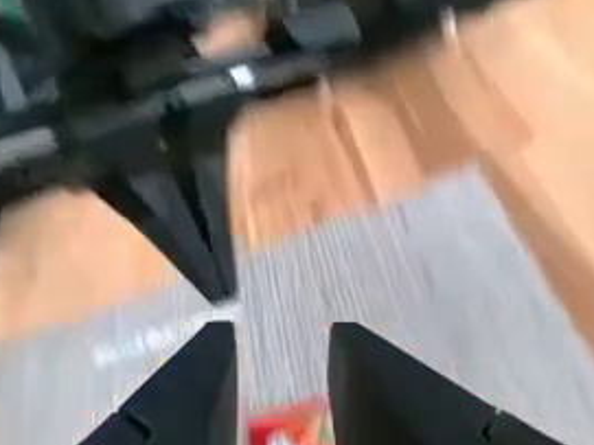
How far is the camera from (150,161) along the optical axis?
0.843 ft

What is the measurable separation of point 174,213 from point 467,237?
8.11 inches

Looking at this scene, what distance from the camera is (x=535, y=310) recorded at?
1.178ft

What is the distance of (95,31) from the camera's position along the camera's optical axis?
0.239m

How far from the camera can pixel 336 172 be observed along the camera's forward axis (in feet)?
1.625

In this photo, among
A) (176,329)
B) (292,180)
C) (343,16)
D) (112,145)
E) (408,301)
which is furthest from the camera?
(292,180)

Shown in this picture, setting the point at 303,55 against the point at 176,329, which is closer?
the point at 303,55

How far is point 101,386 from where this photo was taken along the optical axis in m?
0.421

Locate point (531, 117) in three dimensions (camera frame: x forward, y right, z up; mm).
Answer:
(466, 146, 66)

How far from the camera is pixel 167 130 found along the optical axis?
0.261 meters

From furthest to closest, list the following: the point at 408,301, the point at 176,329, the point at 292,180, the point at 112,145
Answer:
the point at 292,180 → the point at 176,329 → the point at 408,301 → the point at 112,145

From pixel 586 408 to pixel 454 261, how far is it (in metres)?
0.109

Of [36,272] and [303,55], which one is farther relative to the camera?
[36,272]

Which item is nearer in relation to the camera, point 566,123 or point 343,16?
point 343,16

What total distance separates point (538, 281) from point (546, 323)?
0.086ft

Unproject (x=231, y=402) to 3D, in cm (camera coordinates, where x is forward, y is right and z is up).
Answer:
(8.7, -0.8, -2.2)

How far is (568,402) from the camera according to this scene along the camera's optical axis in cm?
31.9

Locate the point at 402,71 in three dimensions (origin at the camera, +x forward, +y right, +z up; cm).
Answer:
(55.8, 7.9, 11.6)

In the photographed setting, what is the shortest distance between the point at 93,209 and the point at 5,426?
203mm

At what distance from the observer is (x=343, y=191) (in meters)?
0.476

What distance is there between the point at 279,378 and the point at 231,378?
30.0 cm

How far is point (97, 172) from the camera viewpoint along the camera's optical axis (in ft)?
0.855

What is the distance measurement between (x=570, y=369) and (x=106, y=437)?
0.302m
